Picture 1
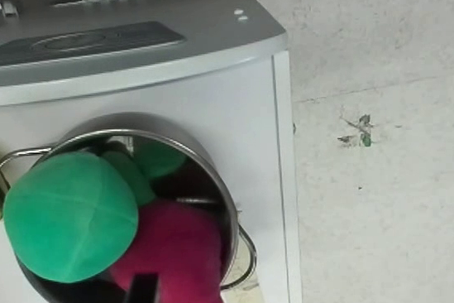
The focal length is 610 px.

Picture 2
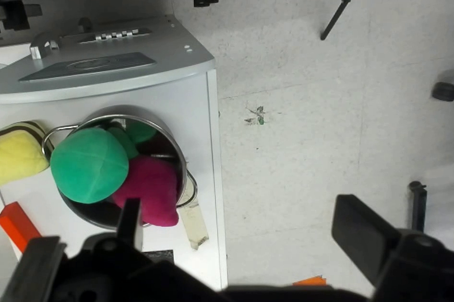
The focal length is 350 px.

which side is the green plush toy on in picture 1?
Left
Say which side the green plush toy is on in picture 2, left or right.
Left
